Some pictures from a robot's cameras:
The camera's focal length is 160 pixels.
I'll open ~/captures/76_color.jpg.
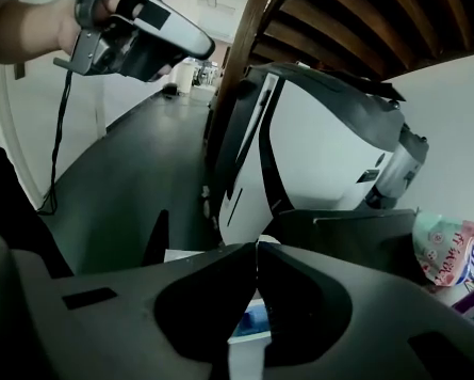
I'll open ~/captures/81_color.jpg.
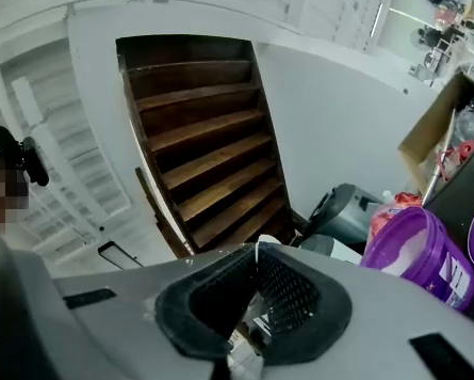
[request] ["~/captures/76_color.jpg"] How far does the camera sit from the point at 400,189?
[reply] ~75 cm
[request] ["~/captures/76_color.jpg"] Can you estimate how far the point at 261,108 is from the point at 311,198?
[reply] ~34 cm
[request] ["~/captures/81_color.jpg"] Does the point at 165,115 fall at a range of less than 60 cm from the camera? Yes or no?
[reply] No
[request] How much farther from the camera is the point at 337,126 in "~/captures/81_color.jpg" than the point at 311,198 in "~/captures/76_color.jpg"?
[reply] 71 cm
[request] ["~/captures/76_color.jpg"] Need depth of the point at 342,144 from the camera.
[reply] ~33 cm
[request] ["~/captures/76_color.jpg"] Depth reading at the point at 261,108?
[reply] ~51 cm
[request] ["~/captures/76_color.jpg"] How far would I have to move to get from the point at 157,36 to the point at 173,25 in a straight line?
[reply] ~2 cm
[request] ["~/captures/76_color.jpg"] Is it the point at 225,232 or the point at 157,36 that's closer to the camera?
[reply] The point at 157,36
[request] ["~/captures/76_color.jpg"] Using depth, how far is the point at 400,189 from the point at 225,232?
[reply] ~115 cm
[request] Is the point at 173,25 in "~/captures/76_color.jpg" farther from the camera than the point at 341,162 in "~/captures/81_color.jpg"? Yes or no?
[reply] No
